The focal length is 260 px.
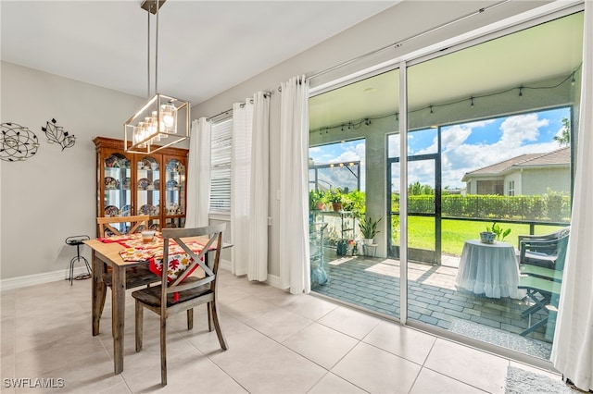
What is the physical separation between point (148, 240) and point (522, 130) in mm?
3119

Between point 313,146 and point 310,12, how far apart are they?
1346 mm

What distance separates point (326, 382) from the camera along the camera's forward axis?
164cm

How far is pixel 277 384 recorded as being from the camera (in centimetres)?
162

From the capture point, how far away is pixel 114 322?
1737mm

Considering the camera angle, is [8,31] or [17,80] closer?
[8,31]

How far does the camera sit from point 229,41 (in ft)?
9.34

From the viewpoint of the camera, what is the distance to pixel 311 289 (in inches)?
124

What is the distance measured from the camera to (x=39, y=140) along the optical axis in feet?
11.5

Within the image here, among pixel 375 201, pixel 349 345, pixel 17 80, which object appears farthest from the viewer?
pixel 17 80

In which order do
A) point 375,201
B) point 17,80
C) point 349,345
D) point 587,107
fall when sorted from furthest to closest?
point 17,80, point 375,201, point 349,345, point 587,107

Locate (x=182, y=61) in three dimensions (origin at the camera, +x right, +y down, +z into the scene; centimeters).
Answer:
(-145, -173, 329)

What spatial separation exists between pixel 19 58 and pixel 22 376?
3672mm

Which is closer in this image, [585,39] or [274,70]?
[585,39]

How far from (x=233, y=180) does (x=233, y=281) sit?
1.42 metres

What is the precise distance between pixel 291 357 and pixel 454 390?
1.04 meters

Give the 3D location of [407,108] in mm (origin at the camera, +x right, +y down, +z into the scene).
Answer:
(1026, -820, 2396)

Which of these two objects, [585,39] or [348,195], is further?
[348,195]

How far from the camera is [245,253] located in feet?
12.1

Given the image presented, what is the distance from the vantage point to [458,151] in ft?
7.11

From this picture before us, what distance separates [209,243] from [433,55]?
7.97 feet

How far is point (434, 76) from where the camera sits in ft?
7.54

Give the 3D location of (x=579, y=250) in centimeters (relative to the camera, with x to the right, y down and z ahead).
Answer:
(167, 31, 153)
